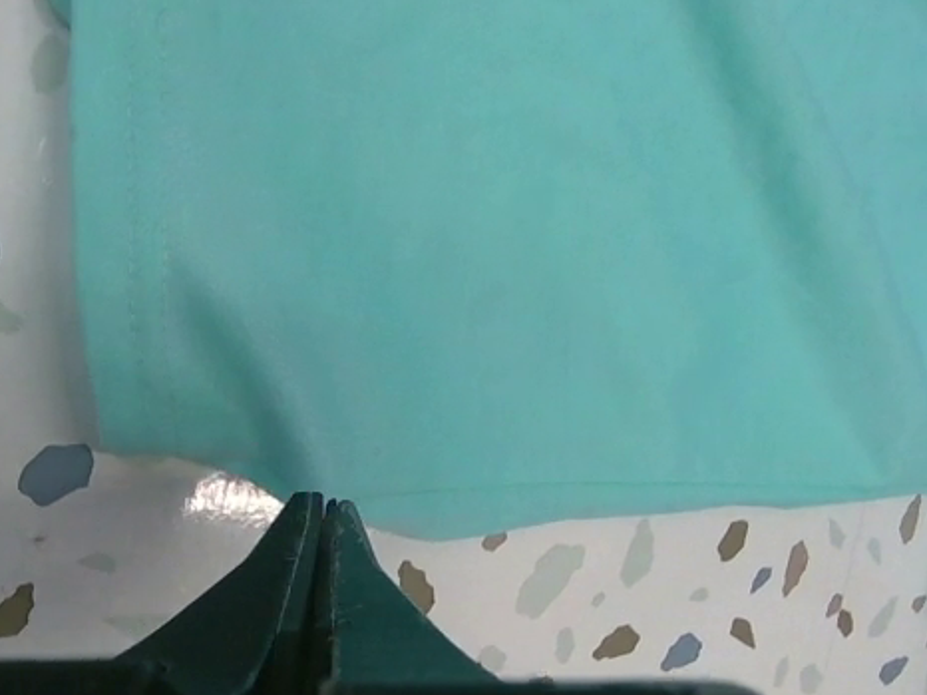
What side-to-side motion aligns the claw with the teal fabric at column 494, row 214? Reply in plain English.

The left-right offset of the teal fabric at column 494, row 214 with respect to the end effector is 4.2 cm to the right.

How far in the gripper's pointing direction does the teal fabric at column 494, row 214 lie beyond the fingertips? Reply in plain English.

Counting only the direction the gripper points, the teal fabric at column 494, row 214 is ahead of the jaw tips by 8.5 cm.

